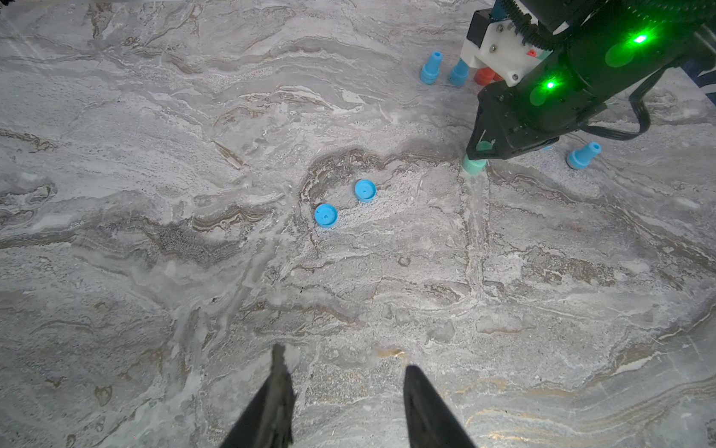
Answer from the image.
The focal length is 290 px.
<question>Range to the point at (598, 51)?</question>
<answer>21.2 cm, roughly.</answer>
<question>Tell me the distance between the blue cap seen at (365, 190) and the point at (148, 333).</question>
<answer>That's roughly 25.9 cm.</answer>
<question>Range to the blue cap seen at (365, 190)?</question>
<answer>Roughly 35.1 cm.</answer>
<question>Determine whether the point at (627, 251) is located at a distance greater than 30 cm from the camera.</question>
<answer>Yes.</answer>
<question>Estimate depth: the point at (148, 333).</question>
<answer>It's about 26.2 cm away.</answer>
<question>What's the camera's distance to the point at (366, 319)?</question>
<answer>29.6 cm.</answer>
